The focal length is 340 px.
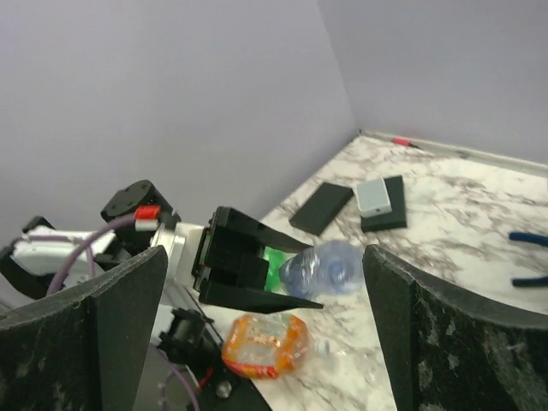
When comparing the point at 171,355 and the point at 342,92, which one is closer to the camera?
the point at 171,355

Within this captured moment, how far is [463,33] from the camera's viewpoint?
67.0 cm

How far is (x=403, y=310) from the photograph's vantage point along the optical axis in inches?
4.00

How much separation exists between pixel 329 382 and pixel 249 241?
1.174 feet

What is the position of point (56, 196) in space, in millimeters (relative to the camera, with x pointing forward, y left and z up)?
(697, 463, 24)

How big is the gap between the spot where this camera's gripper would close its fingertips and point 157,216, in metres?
0.167

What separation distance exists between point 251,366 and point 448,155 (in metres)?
0.691

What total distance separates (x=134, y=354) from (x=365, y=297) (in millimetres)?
602

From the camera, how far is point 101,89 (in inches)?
26.81

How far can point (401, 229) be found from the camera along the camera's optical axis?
74.2 centimetres

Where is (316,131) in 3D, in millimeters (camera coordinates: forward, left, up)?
(1034, -122, 236)

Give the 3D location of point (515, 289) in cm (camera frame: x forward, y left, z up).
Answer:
(55.4, -40.0, -13.7)

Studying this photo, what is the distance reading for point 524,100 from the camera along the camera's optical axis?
66.8 centimetres

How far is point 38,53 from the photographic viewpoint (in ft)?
1.991

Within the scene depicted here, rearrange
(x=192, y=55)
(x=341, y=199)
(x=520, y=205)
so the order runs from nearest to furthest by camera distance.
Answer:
(x=520, y=205), (x=192, y=55), (x=341, y=199)

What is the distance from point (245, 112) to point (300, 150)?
0.222 metres

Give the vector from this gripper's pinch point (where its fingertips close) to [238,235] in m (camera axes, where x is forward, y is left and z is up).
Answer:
(0.197, 0.034, -0.009)

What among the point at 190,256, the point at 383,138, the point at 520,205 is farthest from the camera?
the point at 383,138

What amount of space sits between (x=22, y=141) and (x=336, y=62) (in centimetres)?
81.3

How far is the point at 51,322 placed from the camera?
73 mm

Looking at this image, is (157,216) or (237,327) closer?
(157,216)

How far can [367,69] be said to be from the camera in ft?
3.043

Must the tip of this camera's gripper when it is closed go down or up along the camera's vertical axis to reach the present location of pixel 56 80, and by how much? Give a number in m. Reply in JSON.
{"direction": "up", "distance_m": 0.263}

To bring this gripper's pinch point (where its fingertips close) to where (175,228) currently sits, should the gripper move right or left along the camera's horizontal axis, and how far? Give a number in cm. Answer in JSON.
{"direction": "left", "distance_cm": 8.2}

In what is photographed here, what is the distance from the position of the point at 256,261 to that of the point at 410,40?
0.684 metres

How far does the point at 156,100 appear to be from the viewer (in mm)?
747
